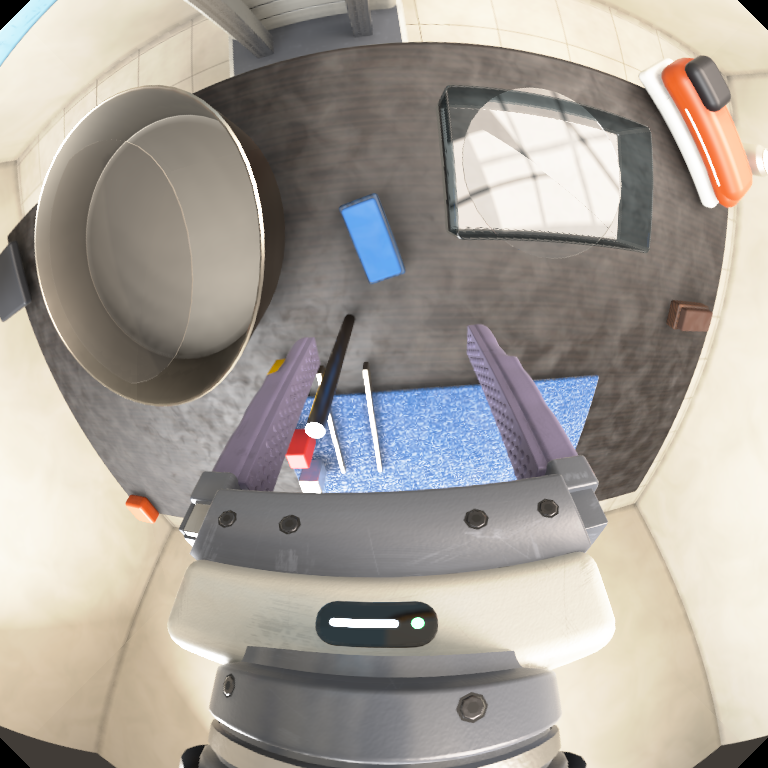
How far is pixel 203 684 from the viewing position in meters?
1.15

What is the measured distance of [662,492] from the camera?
5.522 feet

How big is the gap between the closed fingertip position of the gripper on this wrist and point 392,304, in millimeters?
276

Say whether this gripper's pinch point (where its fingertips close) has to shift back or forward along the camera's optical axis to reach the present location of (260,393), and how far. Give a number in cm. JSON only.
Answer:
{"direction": "back", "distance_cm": 4.7}

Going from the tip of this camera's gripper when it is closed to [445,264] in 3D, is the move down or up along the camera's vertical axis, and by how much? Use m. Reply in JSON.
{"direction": "up", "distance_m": 0.138}

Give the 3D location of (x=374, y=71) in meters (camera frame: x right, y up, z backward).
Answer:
(-0.012, 0.388, -0.253)

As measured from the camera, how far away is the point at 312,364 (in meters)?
0.16

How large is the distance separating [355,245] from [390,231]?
0.05m

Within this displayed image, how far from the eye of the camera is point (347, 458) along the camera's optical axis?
1.870 ft

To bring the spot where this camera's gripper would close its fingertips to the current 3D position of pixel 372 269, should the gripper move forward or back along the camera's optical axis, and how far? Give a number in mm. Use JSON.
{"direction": "forward", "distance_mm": 193}

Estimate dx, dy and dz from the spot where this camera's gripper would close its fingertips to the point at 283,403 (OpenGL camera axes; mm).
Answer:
(-43, -29, 50)

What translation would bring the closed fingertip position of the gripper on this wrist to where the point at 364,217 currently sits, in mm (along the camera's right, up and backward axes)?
(-26, 170, -160)

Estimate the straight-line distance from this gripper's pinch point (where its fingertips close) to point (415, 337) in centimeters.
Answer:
29.4

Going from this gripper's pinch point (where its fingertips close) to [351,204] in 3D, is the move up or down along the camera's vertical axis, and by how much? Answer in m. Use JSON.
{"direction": "up", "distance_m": 0.193}

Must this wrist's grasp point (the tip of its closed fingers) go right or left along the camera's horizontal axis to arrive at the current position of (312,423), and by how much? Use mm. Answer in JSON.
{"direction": "left", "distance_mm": 58}

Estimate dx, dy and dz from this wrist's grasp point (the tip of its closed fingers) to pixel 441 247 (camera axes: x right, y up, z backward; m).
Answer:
(0.072, 0.158, -0.216)

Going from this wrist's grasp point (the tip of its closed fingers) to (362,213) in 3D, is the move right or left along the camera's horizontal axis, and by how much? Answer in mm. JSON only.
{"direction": "left", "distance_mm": 29}

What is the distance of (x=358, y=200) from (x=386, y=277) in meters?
0.10

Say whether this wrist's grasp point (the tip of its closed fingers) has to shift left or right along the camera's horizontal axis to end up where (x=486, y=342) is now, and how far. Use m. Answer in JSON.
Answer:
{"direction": "right", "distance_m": 0.043}
